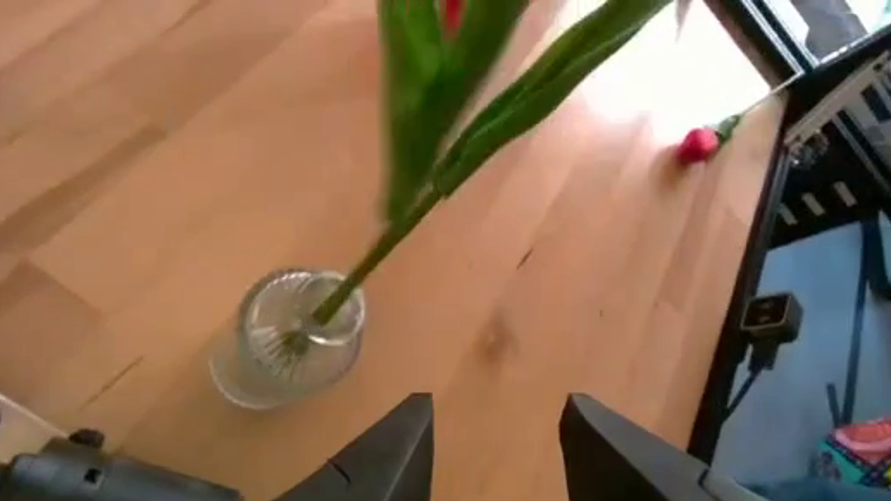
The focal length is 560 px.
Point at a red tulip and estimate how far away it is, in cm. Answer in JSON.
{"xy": [698, 147], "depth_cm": 60.6}
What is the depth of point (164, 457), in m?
0.288
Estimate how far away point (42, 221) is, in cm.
28.4
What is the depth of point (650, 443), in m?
0.078
